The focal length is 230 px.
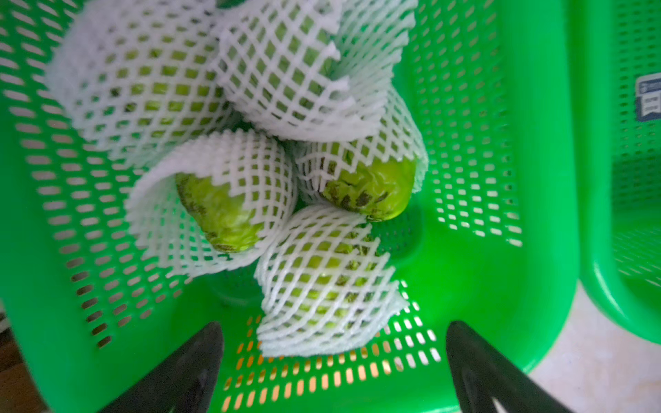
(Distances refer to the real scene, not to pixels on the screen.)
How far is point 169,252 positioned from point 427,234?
18.4 cm

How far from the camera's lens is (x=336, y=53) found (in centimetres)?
9.5

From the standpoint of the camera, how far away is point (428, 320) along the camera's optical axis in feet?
0.50

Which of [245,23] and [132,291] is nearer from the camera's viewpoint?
[245,23]

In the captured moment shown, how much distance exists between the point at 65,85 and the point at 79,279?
0.09m

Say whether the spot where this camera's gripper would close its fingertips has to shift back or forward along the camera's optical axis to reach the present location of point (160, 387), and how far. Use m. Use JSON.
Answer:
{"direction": "back", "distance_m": 0.032}

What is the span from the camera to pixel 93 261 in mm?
129

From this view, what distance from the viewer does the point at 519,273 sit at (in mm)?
125

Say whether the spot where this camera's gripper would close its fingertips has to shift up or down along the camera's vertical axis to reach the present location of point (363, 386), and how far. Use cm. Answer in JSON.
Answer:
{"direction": "down", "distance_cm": 4.4}

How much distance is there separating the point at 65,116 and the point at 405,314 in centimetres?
22.8

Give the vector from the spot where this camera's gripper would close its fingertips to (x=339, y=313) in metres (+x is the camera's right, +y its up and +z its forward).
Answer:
(0.003, -0.002, 0.024)

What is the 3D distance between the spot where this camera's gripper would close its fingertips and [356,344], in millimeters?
42

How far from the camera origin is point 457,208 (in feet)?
0.53

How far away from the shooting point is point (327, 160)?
13.0 centimetres

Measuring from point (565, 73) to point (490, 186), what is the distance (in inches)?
2.19

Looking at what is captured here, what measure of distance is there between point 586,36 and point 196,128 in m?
0.20

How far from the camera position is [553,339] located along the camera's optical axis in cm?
11.8

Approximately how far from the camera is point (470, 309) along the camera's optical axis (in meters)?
0.14

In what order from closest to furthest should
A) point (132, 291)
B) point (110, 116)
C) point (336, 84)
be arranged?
point (336, 84), point (110, 116), point (132, 291)

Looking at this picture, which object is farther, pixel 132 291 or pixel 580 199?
pixel 132 291

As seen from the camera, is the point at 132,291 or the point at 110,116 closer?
the point at 110,116

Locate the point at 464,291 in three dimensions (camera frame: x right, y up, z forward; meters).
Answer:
(0.085, -0.054, 0.152)

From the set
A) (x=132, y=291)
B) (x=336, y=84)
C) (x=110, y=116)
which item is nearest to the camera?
(x=336, y=84)

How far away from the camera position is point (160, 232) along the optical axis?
125 mm

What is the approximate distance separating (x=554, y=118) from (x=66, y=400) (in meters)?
0.26

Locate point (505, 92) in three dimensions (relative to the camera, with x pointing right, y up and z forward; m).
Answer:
(0.083, 0.051, 0.113)

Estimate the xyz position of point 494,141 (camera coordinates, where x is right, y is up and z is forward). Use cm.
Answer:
(8.6, 3.1, 12.4)
